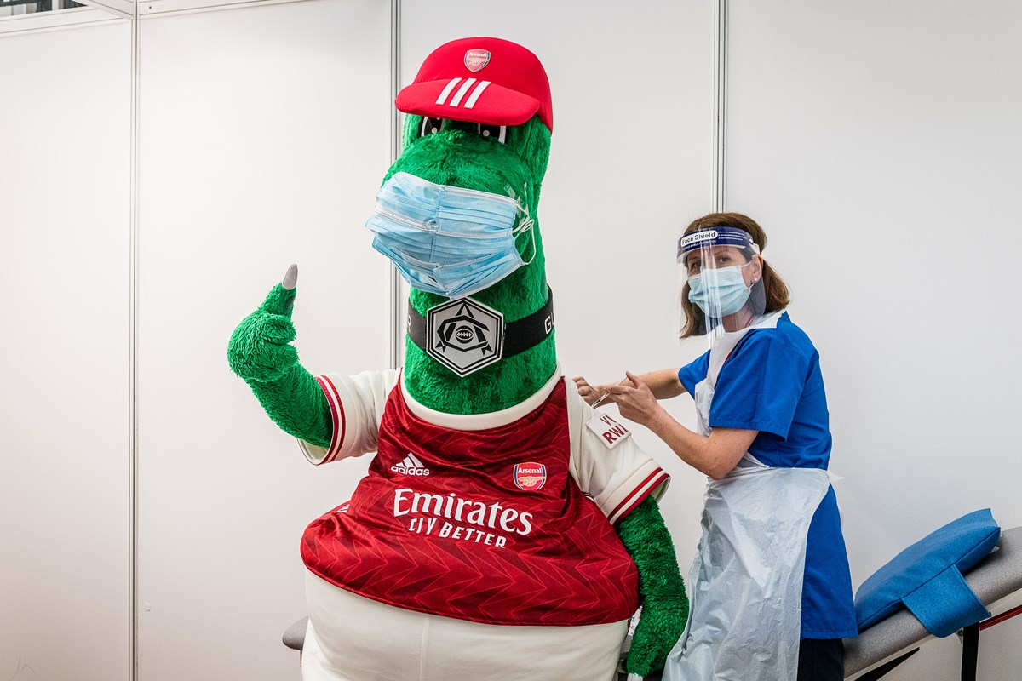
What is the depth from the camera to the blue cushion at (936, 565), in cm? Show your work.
Edge pixels: (855, 614), (1000, 536)
Actual size parallel to the image plane ≈ 31.7 cm
Size in pixels = √((1000 − 855)² + (614 − 536)²) = 165 px
Focal length ≈ 790 px
Depth = focal length × actual size ÷ size in pixels = 790 × 31.7 ÷ 165 = 151.8 cm
